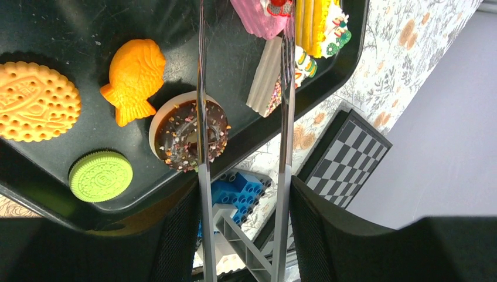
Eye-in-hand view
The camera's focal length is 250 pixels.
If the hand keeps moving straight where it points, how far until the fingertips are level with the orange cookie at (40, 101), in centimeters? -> It's 2.9cm.
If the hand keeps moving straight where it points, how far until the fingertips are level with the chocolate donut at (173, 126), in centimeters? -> It's 4.9cm.
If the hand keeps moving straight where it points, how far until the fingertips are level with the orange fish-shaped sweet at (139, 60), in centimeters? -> It's 5.9cm.
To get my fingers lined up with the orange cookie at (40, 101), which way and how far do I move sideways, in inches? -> Probably 4.7in to the left.
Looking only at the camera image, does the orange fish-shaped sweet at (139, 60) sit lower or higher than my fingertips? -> In the camera image, the orange fish-shaped sweet at (139, 60) appears higher than the fingertips.
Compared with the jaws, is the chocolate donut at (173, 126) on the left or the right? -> I'm going with left.
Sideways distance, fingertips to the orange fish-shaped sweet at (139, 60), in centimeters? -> Best guess: 6.7cm to the left.
